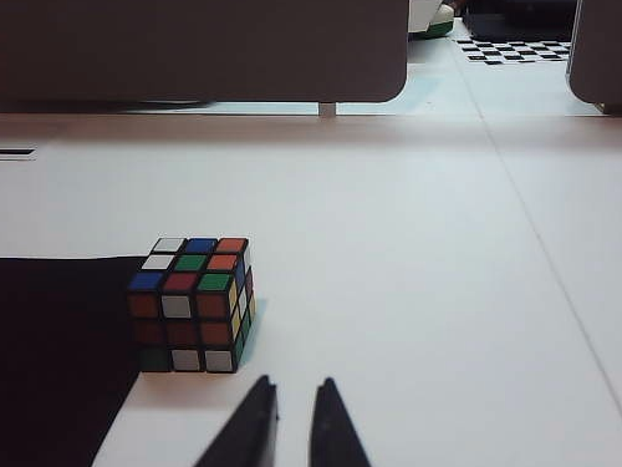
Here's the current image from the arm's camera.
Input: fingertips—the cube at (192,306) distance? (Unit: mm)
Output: 231 mm.
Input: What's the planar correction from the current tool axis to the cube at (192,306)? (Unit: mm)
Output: Left by 82 mm; down by 139 mm.
